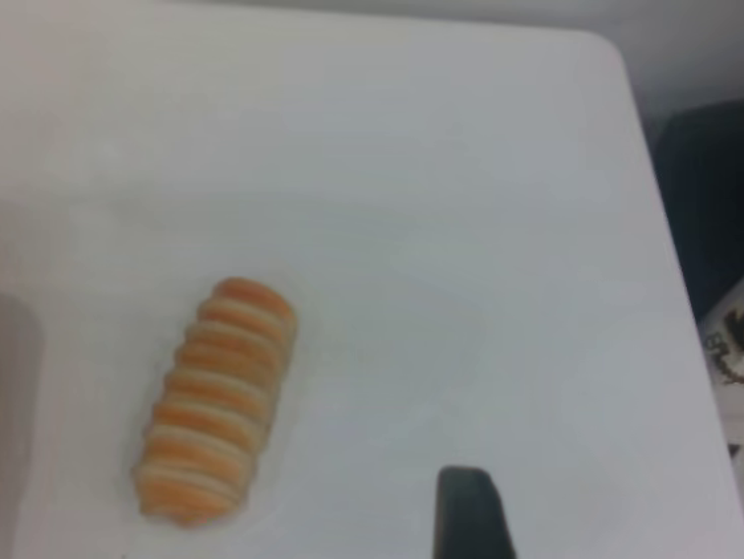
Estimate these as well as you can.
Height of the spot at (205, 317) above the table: 1.5 in.
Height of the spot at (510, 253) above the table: 0.0 in.
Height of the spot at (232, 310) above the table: 1.7 in.
